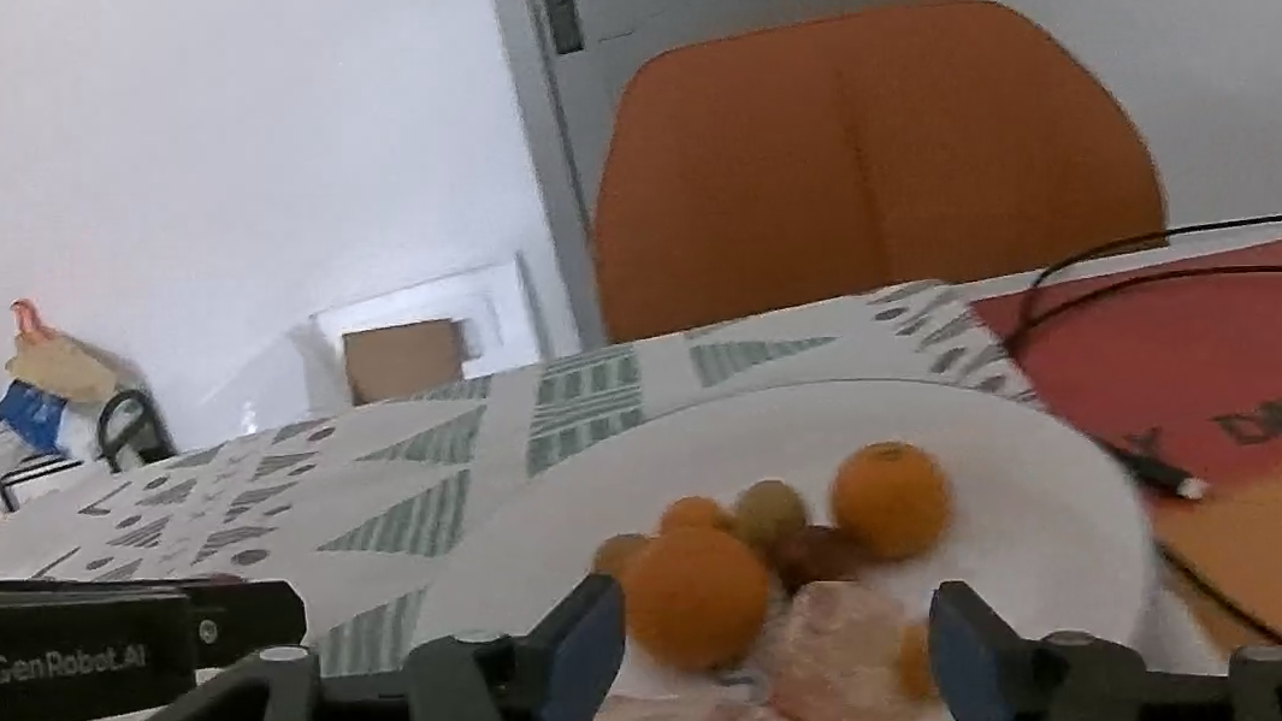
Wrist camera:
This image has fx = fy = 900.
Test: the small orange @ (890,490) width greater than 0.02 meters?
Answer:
Yes
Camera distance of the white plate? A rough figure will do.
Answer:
Maybe 0.25 meters.
